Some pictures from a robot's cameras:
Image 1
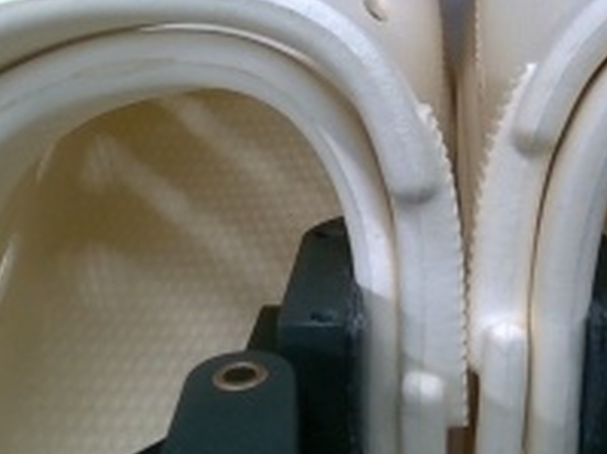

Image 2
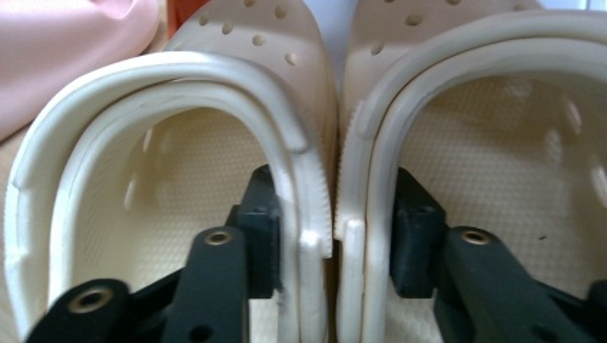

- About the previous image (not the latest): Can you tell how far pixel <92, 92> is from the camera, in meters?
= 0.093
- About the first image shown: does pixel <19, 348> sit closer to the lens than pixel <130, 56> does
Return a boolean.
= false
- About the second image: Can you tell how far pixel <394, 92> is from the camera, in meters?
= 0.075
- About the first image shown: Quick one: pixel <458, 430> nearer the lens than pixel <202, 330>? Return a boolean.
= true
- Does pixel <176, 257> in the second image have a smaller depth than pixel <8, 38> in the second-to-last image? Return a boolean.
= false
